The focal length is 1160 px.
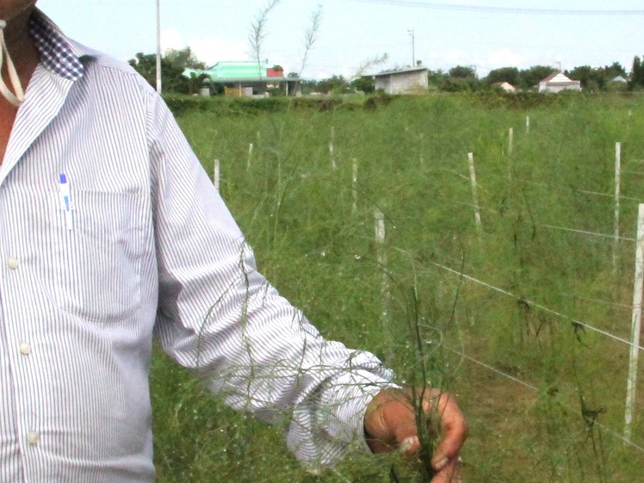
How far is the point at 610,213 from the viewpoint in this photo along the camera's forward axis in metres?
8.23

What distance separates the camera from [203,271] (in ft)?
4.82

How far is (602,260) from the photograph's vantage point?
685 centimetres

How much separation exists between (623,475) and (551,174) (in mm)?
6129

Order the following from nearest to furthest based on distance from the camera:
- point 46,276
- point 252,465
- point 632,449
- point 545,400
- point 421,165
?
1. point 46,276
2. point 252,465
3. point 545,400
4. point 632,449
5. point 421,165

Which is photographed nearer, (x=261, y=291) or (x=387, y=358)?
(x=261, y=291)

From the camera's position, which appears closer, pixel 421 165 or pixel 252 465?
pixel 252 465

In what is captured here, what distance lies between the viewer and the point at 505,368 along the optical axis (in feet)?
17.4

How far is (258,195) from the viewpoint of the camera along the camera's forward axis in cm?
437

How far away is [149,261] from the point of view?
1423mm

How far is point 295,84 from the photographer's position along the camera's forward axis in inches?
161

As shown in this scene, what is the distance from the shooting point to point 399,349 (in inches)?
95.3

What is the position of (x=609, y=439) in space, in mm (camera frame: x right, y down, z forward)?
(930, 640, 3704)

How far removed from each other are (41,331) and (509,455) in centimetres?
169

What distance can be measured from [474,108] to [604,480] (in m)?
13.3

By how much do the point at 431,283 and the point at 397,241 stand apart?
185 cm

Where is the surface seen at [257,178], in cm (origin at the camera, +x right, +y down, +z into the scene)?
(-25, -25, 463)

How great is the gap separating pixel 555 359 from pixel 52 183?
155 inches

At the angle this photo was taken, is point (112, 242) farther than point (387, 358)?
No

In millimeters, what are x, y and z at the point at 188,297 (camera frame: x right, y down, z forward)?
(-168, 70, 1479)

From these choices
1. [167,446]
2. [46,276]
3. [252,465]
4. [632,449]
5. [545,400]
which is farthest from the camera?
[632,449]

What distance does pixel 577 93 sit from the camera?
2002 centimetres

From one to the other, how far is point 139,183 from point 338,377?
348 mm
